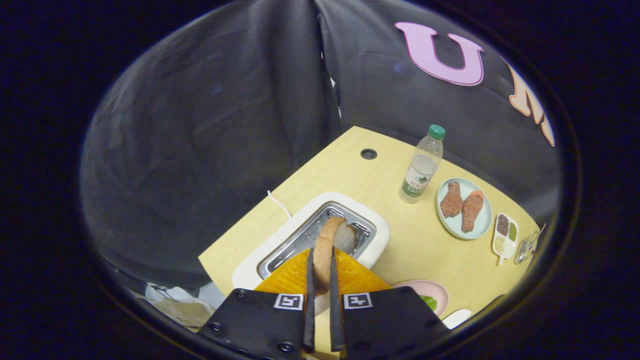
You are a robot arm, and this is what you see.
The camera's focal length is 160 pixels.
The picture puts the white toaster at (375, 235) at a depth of 17.5 cm.
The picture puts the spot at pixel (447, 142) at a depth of 47.5 cm.
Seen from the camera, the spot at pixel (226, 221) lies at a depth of 58.8 cm.
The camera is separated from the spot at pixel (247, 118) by 45.9 cm.
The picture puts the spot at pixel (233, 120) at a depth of 42.7 cm.
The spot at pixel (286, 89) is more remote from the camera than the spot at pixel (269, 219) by 10.6 cm.
